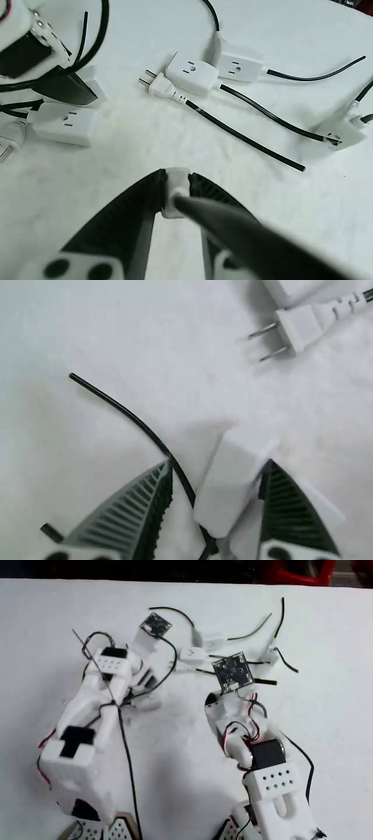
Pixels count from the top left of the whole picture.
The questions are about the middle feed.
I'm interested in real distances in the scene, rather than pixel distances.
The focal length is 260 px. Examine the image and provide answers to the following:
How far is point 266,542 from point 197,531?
7.5cm

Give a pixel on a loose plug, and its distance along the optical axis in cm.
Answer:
[300,326], 11.7 cm

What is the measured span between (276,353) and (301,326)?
0.050 feet

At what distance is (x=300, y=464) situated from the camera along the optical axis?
0.13m

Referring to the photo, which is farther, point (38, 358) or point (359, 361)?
point (38, 358)

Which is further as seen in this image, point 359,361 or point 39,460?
point 39,460

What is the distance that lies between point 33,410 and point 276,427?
133 millimetres

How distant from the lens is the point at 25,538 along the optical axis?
16.2cm

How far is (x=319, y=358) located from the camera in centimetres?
12.4

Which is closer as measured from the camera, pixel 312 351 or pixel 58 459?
pixel 312 351

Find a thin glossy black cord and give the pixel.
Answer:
(125,413)

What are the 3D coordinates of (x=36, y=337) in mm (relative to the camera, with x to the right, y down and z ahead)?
(-80, -44, 149)

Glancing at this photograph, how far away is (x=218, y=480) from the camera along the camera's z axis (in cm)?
12.8

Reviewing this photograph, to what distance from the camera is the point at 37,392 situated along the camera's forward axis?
0.495ft

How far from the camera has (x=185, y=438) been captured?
14.0 centimetres

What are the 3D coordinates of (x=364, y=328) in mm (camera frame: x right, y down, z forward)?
(83, -39, 119)

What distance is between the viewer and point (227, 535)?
0.14m

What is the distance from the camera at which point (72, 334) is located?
0.14 metres

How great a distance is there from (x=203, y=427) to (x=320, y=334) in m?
0.07
